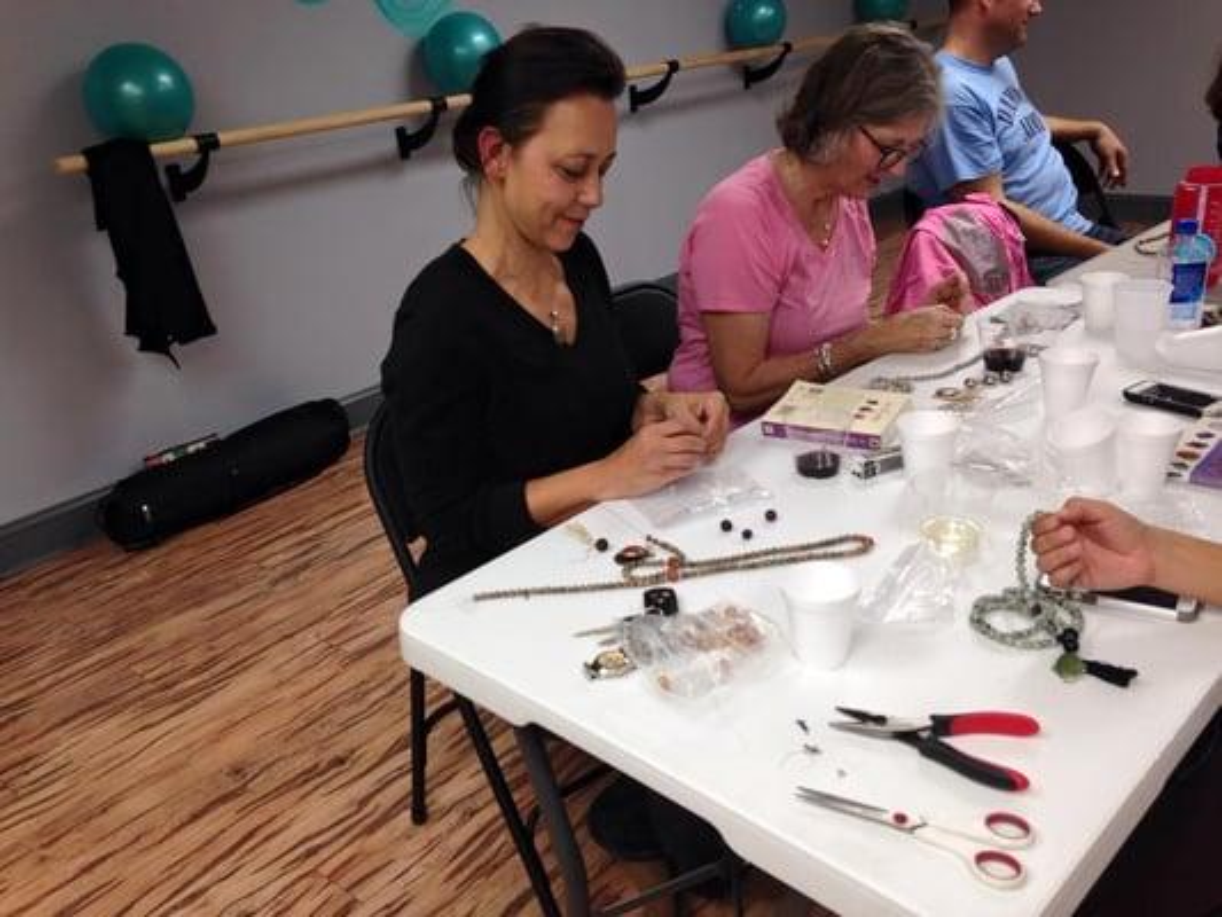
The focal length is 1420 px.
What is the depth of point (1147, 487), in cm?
146.3
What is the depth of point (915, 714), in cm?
120.0
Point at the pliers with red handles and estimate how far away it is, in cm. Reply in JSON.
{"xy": [948, 727], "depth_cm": 117.0}
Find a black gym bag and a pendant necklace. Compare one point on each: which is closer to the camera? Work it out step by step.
Black gym bag: at (225, 475), depth ≈ 326.7 cm
Pendant necklace: at (688, 567), depth ≈ 144.3 cm
Compare the depths: 144.3 < 326.7
Closer to the camera: pendant necklace
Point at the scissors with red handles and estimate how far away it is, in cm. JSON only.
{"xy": [950, 837], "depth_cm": 108.3}
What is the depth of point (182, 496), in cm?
319.0
